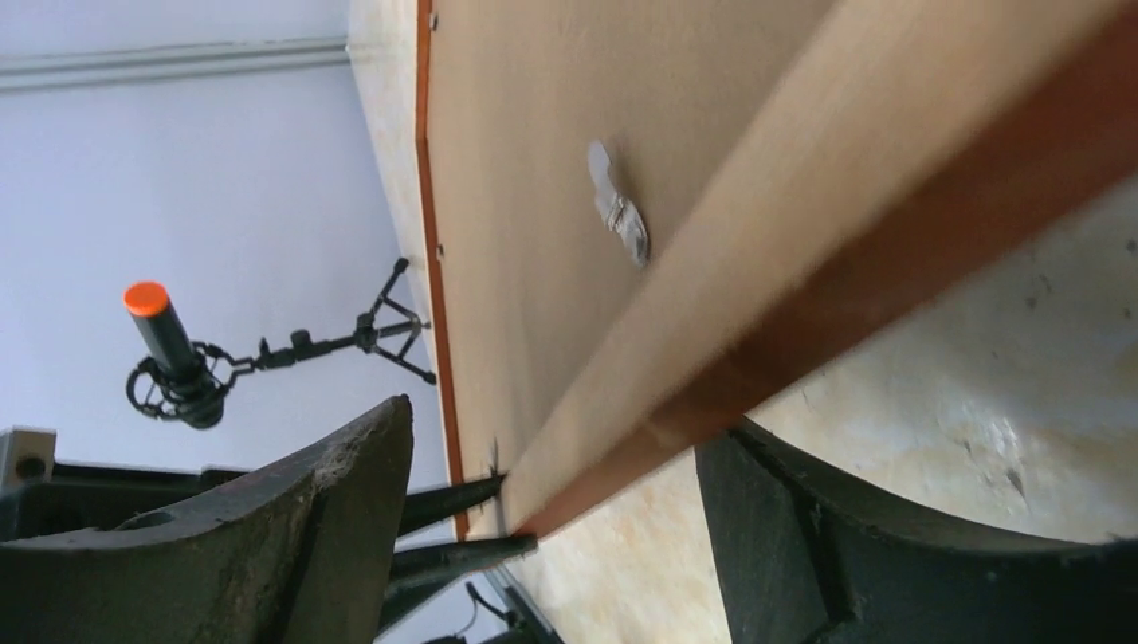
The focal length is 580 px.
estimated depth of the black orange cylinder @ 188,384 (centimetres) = 61.1
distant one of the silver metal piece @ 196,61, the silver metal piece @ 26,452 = silver metal piece @ 196,61
